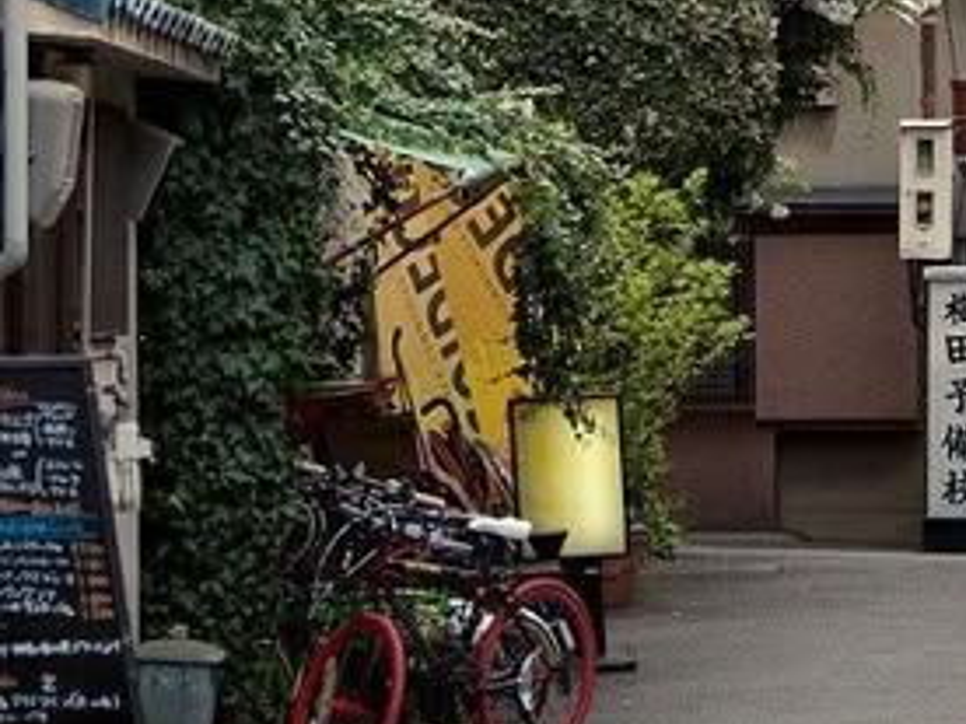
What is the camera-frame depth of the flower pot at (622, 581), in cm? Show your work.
Opposite edges: (621, 557), (623, 609)
True span parallel to the image plane ≈ 33.5 cm
Apparent span = √((623 − 621)² + (609 − 557)²) = 52 px
Focal length ≈ 4250 px
Distance from the camera = focal length × true span ÷ apparent span = 4250 × 33.5 ÷ 52 = 2738.0 cm
